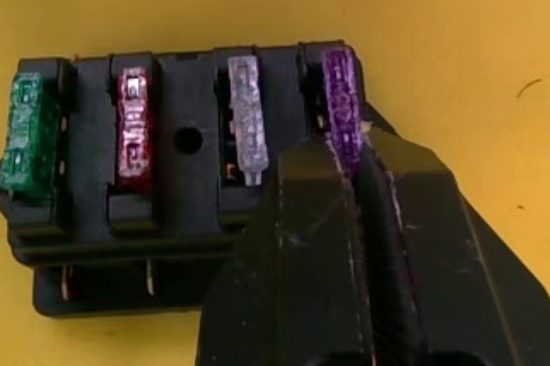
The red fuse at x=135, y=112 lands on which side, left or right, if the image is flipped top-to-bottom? left
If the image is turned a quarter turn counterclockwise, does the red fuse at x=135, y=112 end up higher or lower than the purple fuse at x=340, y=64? lower
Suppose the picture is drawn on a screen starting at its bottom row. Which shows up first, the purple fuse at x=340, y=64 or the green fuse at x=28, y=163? the green fuse
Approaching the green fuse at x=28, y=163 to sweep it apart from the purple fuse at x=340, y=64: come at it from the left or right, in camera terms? right
